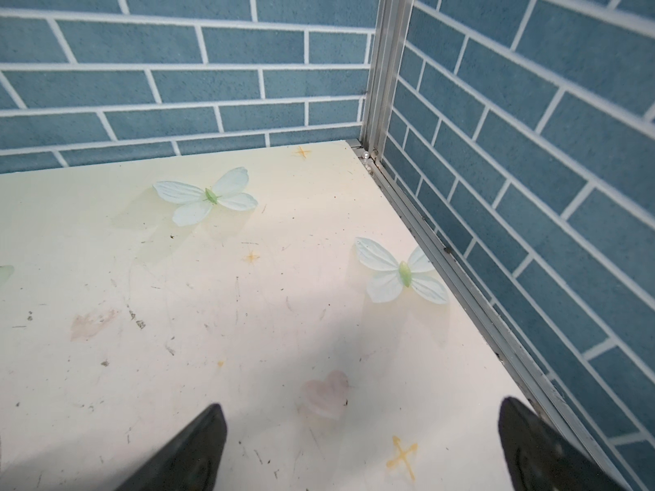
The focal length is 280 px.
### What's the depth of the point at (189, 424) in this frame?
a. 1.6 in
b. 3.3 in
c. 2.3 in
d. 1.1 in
b

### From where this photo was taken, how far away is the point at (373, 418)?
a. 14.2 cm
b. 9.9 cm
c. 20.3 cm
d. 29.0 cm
c

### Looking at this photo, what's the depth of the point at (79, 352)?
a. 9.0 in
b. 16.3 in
a

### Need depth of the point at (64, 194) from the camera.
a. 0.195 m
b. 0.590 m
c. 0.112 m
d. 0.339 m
d

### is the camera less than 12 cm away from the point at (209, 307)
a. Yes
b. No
b

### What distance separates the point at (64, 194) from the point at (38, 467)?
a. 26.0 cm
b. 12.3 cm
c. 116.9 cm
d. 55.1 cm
a

